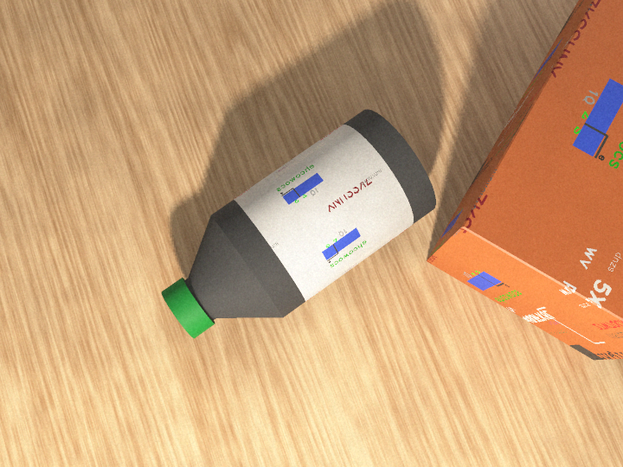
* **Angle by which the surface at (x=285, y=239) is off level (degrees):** 11
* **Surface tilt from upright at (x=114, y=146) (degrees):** 90
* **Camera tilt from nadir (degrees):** 12
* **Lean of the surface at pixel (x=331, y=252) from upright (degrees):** 45
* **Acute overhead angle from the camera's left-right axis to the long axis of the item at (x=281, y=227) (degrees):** 36
